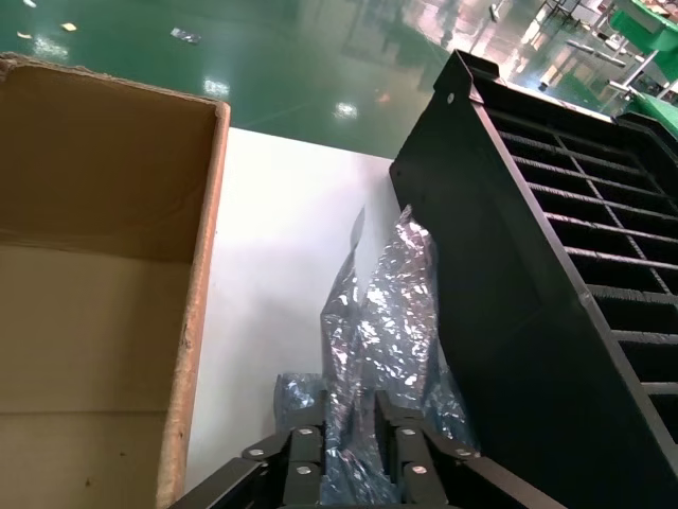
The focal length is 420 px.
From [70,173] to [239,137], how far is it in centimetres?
23.5

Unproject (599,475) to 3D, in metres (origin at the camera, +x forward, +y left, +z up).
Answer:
(0.235, -0.150, -0.128)

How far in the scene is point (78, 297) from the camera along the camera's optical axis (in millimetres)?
300

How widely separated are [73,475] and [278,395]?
13.0 cm

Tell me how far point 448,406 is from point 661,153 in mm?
443

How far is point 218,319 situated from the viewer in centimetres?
33.0

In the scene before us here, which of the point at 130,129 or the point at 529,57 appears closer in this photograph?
the point at 130,129

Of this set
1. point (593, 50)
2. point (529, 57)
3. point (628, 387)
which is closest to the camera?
point (628, 387)

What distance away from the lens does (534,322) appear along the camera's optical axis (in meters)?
0.292

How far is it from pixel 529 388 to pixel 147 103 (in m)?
0.305

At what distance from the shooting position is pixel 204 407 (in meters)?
0.288

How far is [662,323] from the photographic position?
1.142 feet

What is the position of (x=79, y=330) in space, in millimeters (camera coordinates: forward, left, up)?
(287, 178, -54)

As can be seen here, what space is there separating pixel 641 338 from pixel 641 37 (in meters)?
5.833

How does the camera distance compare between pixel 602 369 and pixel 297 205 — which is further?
pixel 297 205

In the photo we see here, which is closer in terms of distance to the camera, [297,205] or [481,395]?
[481,395]

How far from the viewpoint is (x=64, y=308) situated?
0.291 meters

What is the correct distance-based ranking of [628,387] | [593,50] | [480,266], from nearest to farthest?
1. [628,387]
2. [480,266]
3. [593,50]

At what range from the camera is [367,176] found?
0.516 meters

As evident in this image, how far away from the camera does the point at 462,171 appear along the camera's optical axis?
391mm

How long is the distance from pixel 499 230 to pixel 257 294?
0.681 ft

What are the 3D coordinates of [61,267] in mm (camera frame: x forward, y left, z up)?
(308, 205, -11)

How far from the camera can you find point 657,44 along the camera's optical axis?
4.425 m
